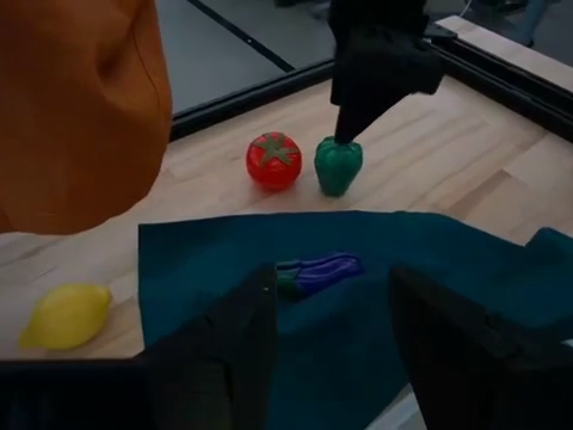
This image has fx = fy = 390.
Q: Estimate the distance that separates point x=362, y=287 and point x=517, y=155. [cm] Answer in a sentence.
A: The Euclidean distance from point x=362, y=287 to point x=517, y=155 measures 30.6 centimetres.
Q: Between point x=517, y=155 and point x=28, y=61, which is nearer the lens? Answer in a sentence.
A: Of point x=517, y=155 and point x=28, y=61, the one nearer the lens is point x=28, y=61.
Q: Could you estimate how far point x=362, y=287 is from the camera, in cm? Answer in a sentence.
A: Looking through the camera, point x=362, y=287 is about 26.3 centimetres away.
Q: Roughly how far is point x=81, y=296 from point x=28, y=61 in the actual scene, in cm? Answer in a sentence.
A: The segment joining point x=81, y=296 and point x=28, y=61 has a length of 18.2 centimetres.
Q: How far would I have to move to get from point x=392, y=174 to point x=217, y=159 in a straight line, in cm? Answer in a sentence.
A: The distance separating point x=392, y=174 and point x=217, y=159 is roughly 18.8 centimetres.
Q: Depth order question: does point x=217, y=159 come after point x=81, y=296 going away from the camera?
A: Yep
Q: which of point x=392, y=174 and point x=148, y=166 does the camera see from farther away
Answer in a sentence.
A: Given point x=392, y=174 and point x=148, y=166, the farther one from the lens is point x=392, y=174.
